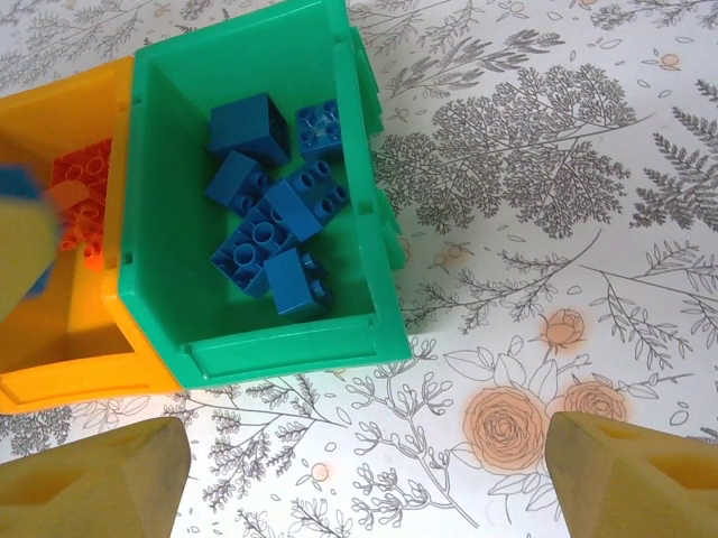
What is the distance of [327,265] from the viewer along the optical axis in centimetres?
25.5

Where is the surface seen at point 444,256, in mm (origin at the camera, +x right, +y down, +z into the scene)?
(45, -7, 242)

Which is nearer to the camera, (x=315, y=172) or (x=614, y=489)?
(x=614, y=489)

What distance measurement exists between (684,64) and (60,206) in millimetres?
357

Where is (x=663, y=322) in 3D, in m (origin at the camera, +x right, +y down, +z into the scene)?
(0.142, 0.025, 0.205)

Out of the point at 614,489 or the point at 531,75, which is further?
the point at 531,75

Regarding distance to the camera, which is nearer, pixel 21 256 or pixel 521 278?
pixel 21 256

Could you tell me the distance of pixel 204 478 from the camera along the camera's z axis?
24.3 centimetres

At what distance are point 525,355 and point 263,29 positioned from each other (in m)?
0.212

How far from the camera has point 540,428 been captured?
206 mm

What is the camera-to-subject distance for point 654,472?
6.5 cm

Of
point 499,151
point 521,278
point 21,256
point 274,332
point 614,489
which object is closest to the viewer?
point 614,489

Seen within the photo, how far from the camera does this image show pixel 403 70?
28.3 cm

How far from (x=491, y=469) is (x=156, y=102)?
0.252 meters

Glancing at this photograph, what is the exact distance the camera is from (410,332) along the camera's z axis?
235 mm

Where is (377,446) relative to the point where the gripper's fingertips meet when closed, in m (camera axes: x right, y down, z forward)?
(0.007, 0.055, 0.130)

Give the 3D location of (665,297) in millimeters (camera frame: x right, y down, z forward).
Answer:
(145, 14, 207)

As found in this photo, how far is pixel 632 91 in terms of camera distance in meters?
0.239

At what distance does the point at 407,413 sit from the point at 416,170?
0.450 feet

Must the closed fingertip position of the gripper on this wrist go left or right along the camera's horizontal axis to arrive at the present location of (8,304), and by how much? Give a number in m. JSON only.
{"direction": "left", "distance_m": 0.094}

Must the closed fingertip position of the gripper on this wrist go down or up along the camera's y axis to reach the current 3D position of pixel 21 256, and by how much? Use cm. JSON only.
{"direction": "up", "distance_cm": 3.9}

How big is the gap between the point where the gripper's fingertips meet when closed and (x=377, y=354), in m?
0.109

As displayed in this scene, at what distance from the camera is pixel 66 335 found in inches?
11.33

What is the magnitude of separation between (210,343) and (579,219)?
19.8 centimetres

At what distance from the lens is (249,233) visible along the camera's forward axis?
0.255m

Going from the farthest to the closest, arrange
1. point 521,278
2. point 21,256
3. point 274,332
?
point 521,278, point 274,332, point 21,256

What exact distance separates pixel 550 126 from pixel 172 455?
24.5cm
